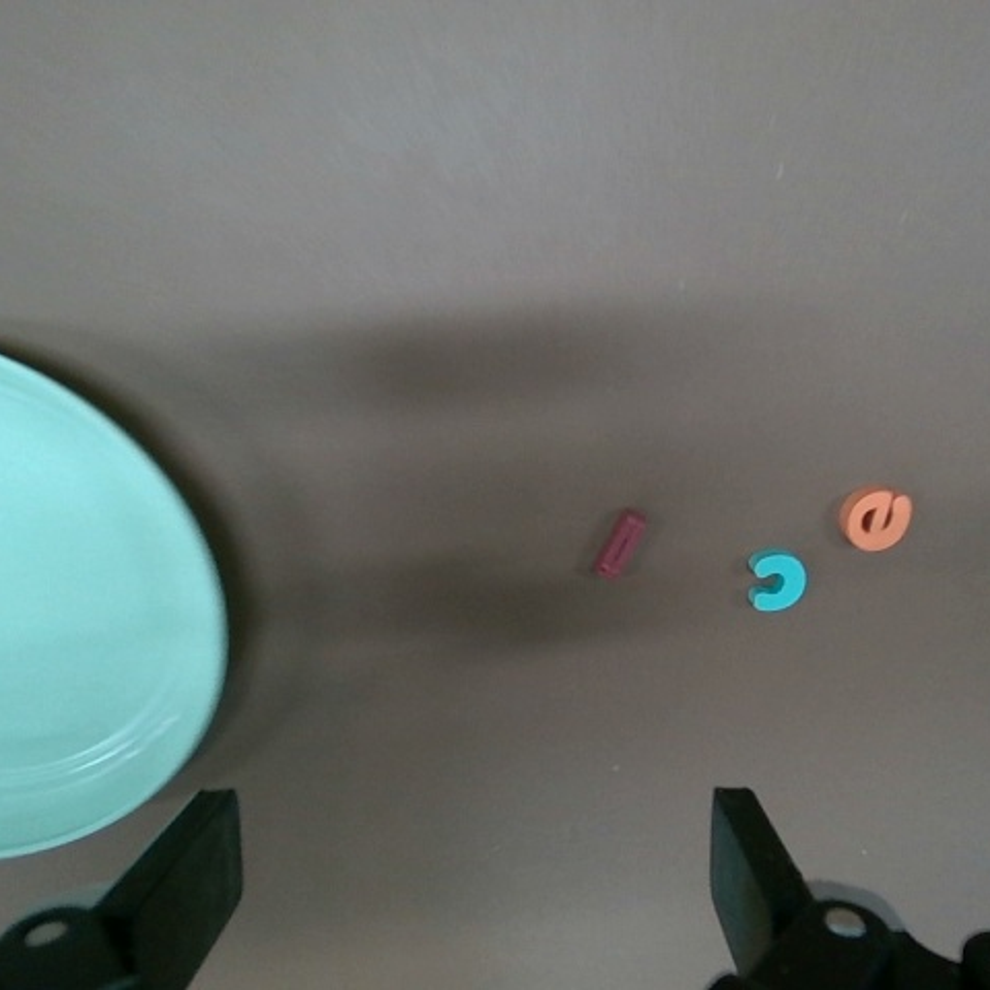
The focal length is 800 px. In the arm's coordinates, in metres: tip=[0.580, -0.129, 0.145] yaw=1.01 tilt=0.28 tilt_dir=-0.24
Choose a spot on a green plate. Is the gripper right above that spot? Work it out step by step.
Green plate: at (7, 599)
Going straight down, the gripper lands at: (464, 535)
Offset right in the picture ≈ -0.165 m
Offset up in the picture ≈ -0.013 m
Picture right, in the arm's axes = (cos(yaw), sin(yaw)) = (cos(1.01), sin(1.01)) = (0.532, 0.847)
Picture up, in the arm's axes = (-sin(yaw), cos(yaw)) = (-0.847, 0.532)
Move = offset right × picture right + offset up × picture up = -0.165 × (0.532, 0.847) + (-0.013) × (-0.847, 0.532) = (-0.077, -0.147) m
Target = tip + move = (0.580, -0.129) + (-0.077, -0.147) = (0.503, -0.276) m
Distance to move = √((-0.077)² + (-0.147)²) = 0.166 m
Lined up (within 0.02 m)? 0.166 ≥ 0.02, so no
